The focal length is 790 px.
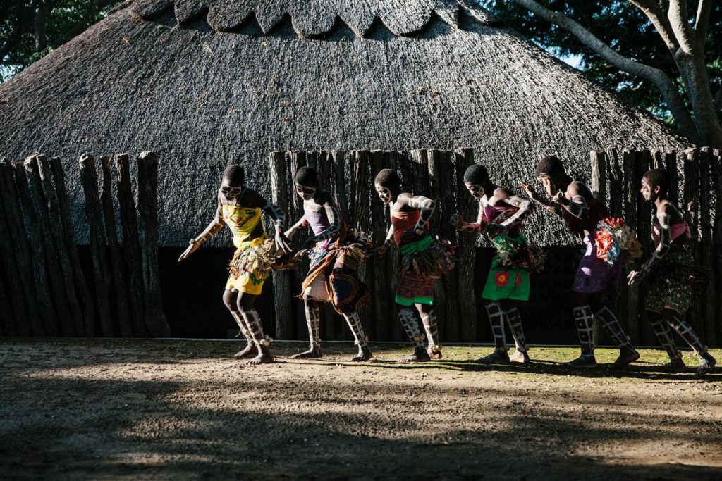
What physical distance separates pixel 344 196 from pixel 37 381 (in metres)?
3.12

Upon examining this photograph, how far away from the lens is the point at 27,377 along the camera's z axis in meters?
5.63

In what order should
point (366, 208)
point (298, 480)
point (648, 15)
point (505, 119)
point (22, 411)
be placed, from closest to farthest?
point (298, 480), point (22, 411), point (366, 208), point (505, 119), point (648, 15)

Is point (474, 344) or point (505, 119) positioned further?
point (505, 119)

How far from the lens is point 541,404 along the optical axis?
4922 mm

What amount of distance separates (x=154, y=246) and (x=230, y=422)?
3429mm

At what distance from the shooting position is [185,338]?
807 centimetres

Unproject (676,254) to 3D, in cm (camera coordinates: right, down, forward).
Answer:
(235, 10, 586)

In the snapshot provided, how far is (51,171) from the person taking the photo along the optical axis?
7.60m

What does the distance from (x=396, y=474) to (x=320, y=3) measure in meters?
8.19

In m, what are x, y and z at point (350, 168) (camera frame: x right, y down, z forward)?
(-0.10, -0.67, 7.33)

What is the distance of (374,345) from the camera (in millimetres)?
7367

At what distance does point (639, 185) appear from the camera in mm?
7219

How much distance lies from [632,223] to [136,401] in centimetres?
464

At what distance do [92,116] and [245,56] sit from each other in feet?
6.58

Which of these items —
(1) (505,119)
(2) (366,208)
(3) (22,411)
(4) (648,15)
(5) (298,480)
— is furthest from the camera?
(4) (648,15)

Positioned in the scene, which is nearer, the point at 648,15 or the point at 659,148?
the point at 659,148

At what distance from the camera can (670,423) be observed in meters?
4.53

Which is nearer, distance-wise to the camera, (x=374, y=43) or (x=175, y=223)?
(x=175, y=223)

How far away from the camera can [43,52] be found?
17.9 meters

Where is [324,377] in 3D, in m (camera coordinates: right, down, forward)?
(-0.26, 0.99, 5.68)

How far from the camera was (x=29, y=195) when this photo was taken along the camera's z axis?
302 inches

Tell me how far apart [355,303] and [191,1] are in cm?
614
